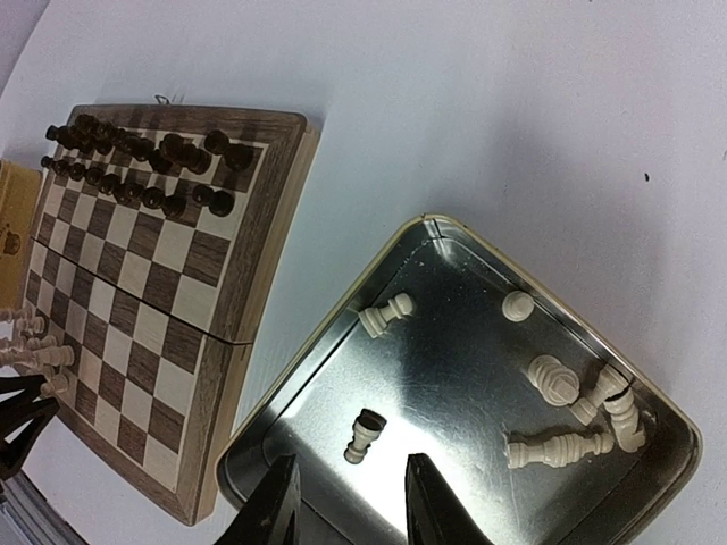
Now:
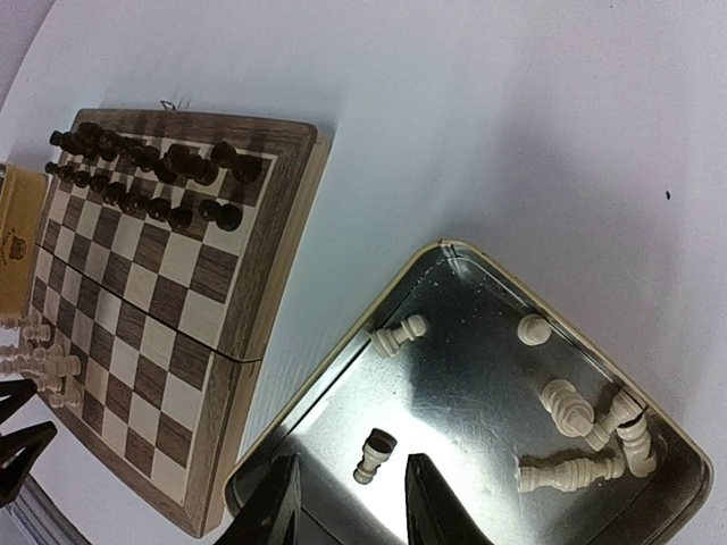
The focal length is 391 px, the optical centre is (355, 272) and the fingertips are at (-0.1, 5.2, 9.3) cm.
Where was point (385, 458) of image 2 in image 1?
[376, 436]
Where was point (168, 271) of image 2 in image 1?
[162, 258]
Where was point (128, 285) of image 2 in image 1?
[122, 273]
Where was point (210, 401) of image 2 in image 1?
[202, 384]
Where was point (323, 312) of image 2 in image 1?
[312, 295]
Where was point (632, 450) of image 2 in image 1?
[620, 424]
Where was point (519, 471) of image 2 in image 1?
[508, 448]
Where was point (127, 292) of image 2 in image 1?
[121, 280]
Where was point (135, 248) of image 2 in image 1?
[129, 236]
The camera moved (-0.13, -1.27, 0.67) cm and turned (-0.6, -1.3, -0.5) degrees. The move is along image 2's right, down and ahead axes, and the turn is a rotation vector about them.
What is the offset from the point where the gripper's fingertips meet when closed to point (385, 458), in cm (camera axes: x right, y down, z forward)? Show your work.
Same point in image 1: (376, 436)
Lens distortion: too large to triangulate
Depth by eye ≈ 19.6 cm
Right of the camera ≈ 1.7 cm
Down from the camera ≈ 10.1 cm
Offset = (right, down, depth) − fingertips = (1.7, 10.1, 19.6) − (-0.1, 5.2, 9.3) = (1.8, 4.9, 10.3) cm
Between the fingers? no
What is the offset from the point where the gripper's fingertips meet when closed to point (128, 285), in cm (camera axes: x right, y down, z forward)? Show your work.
Same point in image 1: (122, 273)
Lens distortion: too large to triangulate
Depth by eye ≈ 24.8 cm
Right of the camera ≈ -16.2 cm
Down from the camera ≈ 0.9 cm
Offset = (right, down, depth) − fingertips = (-16.2, 0.9, 24.8) − (-0.1, 5.2, 9.3) = (-16.1, -4.3, 15.5) cm
Between the fingers? no
